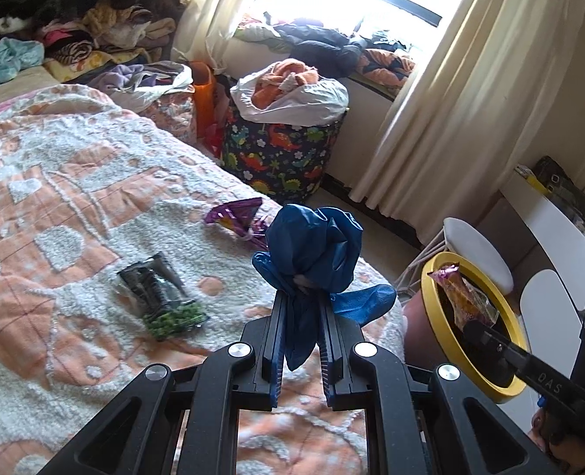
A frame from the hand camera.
Of the point at (386, 304) and the point at (430, 151), the one with the larger depth is the point at (430, 151).
The camera sees the point at (396, 78) at a depth of 1110 millimetres.
Of the point at (421, 110) and the point at (364, 184), the lower depth value goes to the point at (421, 110).
